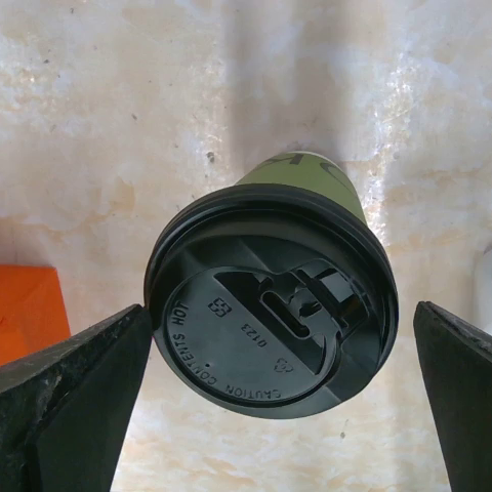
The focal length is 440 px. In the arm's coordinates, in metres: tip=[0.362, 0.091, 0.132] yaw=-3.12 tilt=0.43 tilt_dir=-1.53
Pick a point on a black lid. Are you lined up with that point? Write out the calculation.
Black lid: pixel (271, 292)
Spot straight below the gripper: (282, 310)
Error right in the image ~ -0.003 m
Error up in the image ~ 0.016 m
Image right, in the arm's axes = (cos(yaw), sin(yaw)) = (cos(-3.12), sin(-3.12)) = (-1.000, -0.022)
Image up, in the arm's axes = (-sin(yaw), cos(yaw)) = (0.022, -1.000)
Move = error right * image right + error up * image up = -0.003 * (-1.000, -0.022) + 0.016 * (0.022, -1.000) = (0.003, -0.016) m
Goal = tip + move = (0.362, 0.091) + (0.003, -0.016) = (0.365, 0.075) m
Distance to move = sqrt(0.003**2 + (-0.016)**2) = 0.016 m
Lined up (within 0.02 m)? 0.016 < 0.02, so yes
